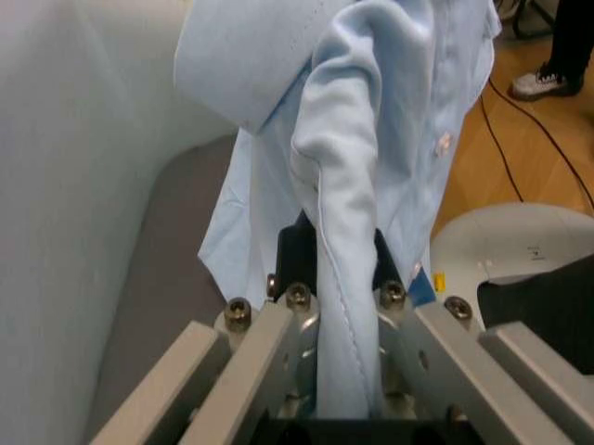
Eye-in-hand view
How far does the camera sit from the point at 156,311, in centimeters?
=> 61.8 cm
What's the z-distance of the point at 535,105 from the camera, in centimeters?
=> 128.3 cm
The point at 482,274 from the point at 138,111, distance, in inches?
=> 34.0 in
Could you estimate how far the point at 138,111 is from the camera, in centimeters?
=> 71.2 cm
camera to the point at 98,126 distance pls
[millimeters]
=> 626 mm
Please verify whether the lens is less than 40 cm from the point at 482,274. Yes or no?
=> no
